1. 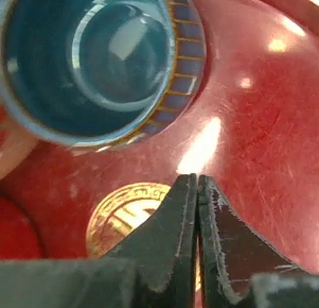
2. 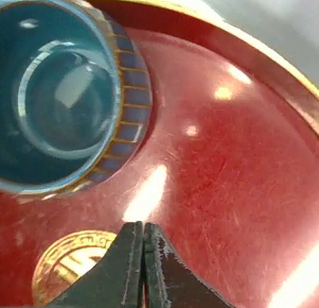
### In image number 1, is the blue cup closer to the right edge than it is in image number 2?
yes

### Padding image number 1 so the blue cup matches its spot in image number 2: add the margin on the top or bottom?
top

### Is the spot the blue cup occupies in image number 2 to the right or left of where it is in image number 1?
left

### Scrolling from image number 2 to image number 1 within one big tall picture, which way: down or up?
down

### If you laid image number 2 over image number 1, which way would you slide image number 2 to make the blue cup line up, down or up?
up

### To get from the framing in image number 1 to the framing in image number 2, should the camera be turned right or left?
right

